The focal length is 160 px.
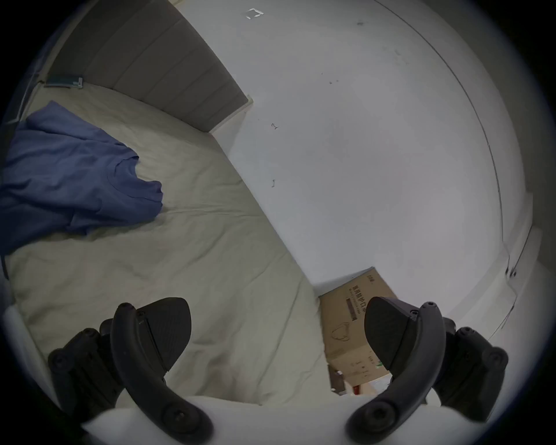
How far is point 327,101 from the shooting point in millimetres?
904

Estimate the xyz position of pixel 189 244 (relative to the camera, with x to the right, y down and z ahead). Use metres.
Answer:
(-0.223, 0.054, 0.372)

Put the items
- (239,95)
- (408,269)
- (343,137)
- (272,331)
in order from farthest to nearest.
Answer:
(408,269)
(343,137)
(239,95)
(272,331)

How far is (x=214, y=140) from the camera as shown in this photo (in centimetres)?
101.7

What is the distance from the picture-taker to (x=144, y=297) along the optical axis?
0.20 m

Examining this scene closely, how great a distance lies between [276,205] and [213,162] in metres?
0.51

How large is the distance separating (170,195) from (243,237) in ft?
1.08

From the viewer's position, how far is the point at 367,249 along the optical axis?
3.640 feet

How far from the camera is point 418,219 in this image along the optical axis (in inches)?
39.10

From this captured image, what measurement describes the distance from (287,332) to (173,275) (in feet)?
1.42

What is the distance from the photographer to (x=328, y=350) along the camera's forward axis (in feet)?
2.31

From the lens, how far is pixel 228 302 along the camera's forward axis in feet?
1.23

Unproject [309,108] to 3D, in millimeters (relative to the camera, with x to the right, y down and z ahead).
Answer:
(215, -782, 937)

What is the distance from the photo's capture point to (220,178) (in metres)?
0.77

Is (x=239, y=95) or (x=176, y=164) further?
(x=239, y=95)

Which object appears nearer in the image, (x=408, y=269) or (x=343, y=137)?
(x=343, y=137)

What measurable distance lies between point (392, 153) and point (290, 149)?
2.423ft

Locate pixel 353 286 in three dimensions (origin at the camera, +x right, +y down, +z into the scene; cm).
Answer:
(55.9, 47.3, 108.5)

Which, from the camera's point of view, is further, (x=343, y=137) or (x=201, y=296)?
(x=343, y=137)

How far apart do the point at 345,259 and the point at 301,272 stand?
1.198ft

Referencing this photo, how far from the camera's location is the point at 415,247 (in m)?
1.04

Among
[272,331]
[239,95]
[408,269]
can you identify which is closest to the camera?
[272,331]

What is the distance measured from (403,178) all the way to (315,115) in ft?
2.53
